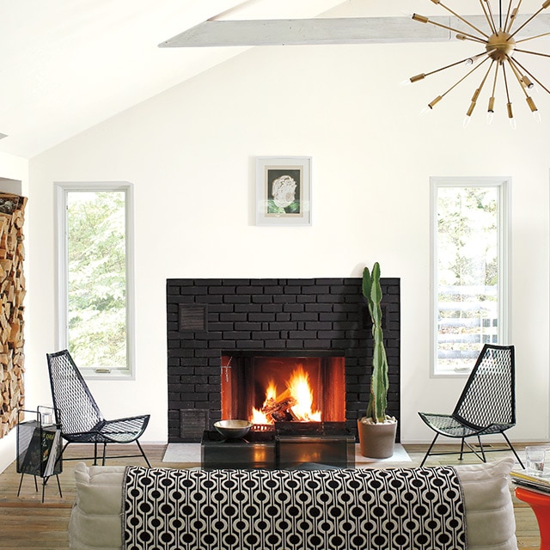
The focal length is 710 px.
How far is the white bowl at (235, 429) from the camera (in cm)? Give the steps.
Edges: (213, 426), (252, 426)
Actual size ≈ 24.6 cm
Apparent size = 252 - 213 = 39 px
Depth = focal length × actual size / apparent size = 710 × 24.6 / 39 = 447.8 cm
